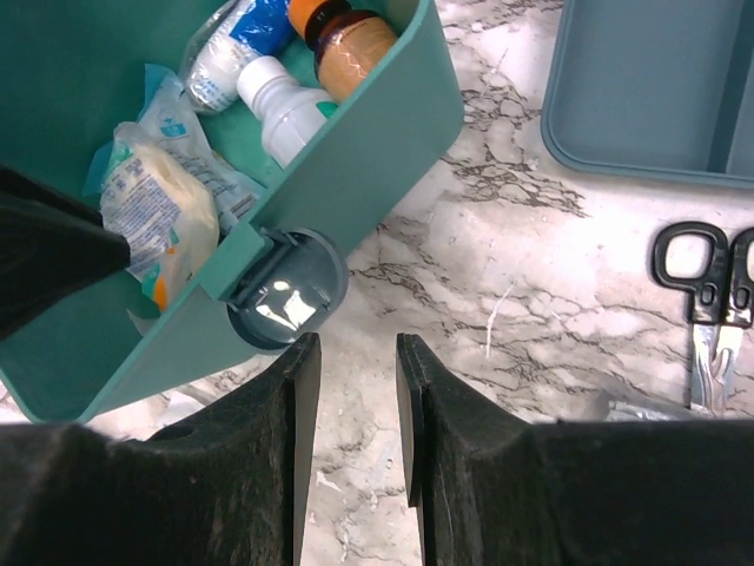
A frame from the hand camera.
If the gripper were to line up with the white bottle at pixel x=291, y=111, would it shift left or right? left
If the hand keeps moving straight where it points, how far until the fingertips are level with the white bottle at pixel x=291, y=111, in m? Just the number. 0.129
